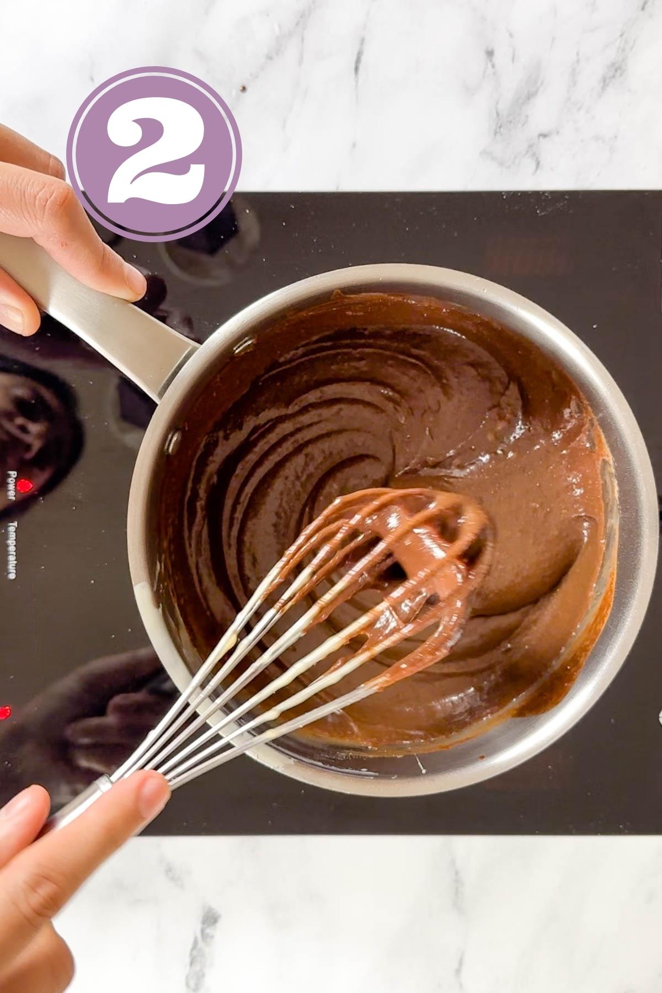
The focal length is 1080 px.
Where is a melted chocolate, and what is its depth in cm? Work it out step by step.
Pixel: (403, 437)
Edges: (224, 369), (597, 631)
Apparent size = √((597 − 224)² + (631 − 369)²) = 456 px
True size ≈ 15.7 cm
Distance from the camera = focal length × true size / apparent size = 1080 × 15.7 / 456 = 37.2 cm
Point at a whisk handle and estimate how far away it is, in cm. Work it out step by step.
Pixel: (78, 804)
Edges: (39, 835), (109, 779)
Apparent size = √((109 − 39)² + (835 − 779)²) = 90 px
True size ≈ 2.8 cm
Distance from the camera = focal length × true size / apparent size = 1080 × 2.8 / 90 = 33.6 cm
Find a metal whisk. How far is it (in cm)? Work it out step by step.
Pixel: (345, 563)
Edges: (49, 825), (479, 506)
Apparent size = √((479 − 49)² + (825 − 506)²) = 535 px
True size ≈ 17.3 cm
Distance from the camera = focal length × true size / apparent size = 1080 × 17.3 / 535 = 34.9 cm
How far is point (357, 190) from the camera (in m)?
0.403
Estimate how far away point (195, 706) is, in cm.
33.0
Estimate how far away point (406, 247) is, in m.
0.391
